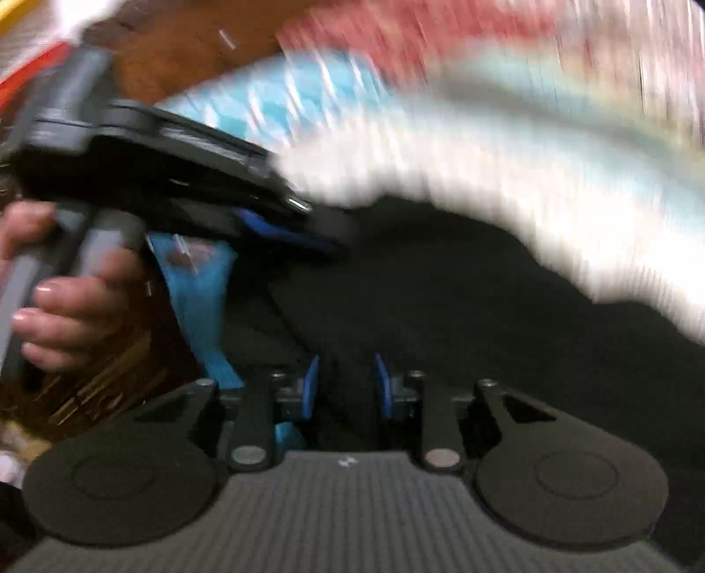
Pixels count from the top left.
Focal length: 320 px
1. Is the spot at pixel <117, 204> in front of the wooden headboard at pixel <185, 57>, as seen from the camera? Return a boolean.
True
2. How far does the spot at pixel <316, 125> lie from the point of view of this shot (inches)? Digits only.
24.2
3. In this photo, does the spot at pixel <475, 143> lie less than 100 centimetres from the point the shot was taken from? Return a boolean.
True
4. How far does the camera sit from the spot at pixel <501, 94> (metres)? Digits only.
0.527
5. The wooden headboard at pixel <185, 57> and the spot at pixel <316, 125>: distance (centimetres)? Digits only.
47.1
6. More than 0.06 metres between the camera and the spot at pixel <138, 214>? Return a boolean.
True
